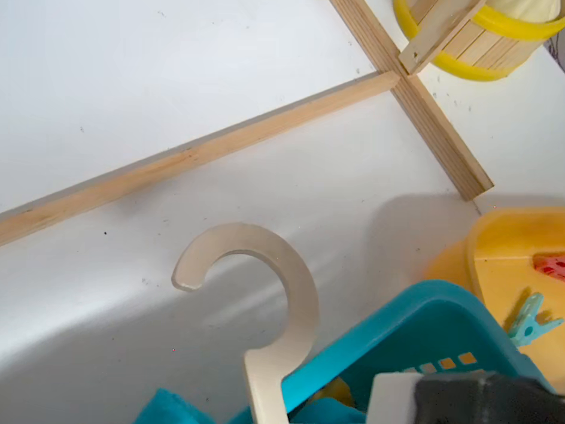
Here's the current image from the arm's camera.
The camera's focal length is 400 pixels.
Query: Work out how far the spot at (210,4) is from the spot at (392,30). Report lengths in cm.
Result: 20.7 cm.
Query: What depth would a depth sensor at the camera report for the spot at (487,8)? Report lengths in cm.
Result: 46.7 cm.
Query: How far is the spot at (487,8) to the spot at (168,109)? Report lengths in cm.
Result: 31.9 cm.
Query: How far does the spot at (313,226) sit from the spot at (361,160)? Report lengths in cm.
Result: 8.9 cm.
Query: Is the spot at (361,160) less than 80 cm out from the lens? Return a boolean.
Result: True
